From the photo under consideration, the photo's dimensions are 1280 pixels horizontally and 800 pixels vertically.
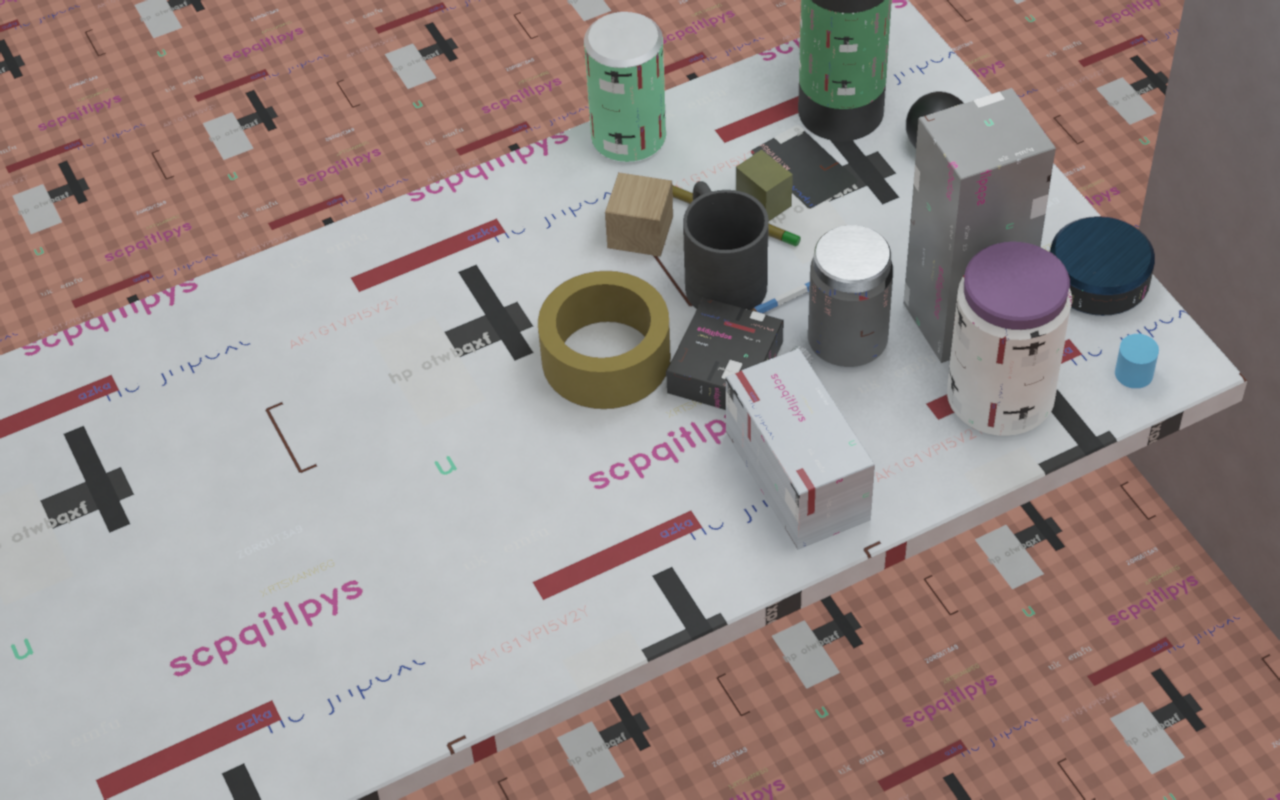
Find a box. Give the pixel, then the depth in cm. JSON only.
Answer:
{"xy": [971, 200], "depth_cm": 171.3}

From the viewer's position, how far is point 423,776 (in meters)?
1.661

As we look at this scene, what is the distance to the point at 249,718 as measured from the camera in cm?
168.1

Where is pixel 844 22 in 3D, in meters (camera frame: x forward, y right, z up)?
(1.905, 0.169, 0.311)

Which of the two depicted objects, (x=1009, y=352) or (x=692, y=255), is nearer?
(x=1009, y=352)

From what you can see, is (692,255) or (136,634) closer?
(136,634)

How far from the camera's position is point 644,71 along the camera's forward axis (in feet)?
6.312

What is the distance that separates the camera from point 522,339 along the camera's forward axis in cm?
189.1

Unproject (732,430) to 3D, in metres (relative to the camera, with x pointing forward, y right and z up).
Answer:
(1.803, 0.072, -0.024)

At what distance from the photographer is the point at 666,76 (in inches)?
131.46

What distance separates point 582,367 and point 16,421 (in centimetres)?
46.1

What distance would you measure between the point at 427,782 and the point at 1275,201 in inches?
45.70

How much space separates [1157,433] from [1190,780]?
0.907 m

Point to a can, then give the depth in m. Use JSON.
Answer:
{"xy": [626, 86], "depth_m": 1.931}

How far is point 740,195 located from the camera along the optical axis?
6.140 ft

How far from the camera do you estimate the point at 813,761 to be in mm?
2647

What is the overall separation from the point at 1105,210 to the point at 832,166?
124.7 centimetres

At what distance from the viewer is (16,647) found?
67.92 inches
